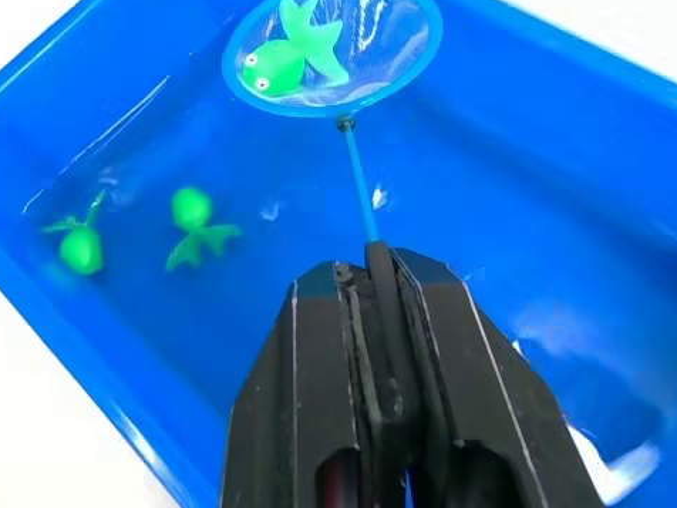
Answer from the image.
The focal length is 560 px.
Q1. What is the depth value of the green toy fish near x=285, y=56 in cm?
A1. 18.5

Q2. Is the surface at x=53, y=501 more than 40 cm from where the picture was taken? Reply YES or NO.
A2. NO.

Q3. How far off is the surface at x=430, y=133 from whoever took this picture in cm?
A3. 23.9

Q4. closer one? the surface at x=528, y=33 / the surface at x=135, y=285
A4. surface at x=528, y=33

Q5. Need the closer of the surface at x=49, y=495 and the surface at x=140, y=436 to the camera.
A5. surface at x=140, y=436

